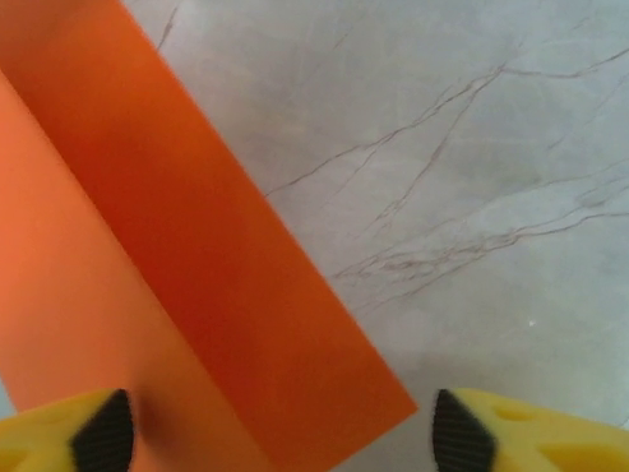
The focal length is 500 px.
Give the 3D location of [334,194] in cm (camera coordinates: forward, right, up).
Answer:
(12.1, 0.5, 1.0)

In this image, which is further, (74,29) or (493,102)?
(74,29)

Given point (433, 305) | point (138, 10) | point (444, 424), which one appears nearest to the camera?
point (444, 424)

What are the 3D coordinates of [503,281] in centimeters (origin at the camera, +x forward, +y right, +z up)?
(11.0, 4.0, -1.0)

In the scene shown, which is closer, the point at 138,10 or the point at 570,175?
the point at 570,175

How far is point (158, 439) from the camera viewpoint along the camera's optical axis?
0.102 meters

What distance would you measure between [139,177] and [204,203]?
2.1 cm

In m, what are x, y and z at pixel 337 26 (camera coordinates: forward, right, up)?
(0.125, 0.006, 0.052)

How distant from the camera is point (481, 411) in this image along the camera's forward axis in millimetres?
80

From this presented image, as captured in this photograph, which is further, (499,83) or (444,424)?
(499,83)

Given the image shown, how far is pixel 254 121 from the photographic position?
0.128 meters

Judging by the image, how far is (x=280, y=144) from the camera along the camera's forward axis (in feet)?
0.413

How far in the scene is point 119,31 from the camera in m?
0.141

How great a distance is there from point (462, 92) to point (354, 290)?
0.051 metres

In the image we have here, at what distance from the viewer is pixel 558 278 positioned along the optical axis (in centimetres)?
10.7

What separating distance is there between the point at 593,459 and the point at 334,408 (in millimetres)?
56

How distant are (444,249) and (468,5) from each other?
57 mm

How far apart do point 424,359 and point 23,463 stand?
0.260 ft

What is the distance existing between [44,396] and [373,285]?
94 millimetres

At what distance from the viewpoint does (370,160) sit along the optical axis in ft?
0.392

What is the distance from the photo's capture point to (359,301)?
0.385 feet

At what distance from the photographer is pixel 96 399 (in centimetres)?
8.1

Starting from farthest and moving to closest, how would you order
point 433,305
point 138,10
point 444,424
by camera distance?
point 138,10 > point 433,305 > point 444,424
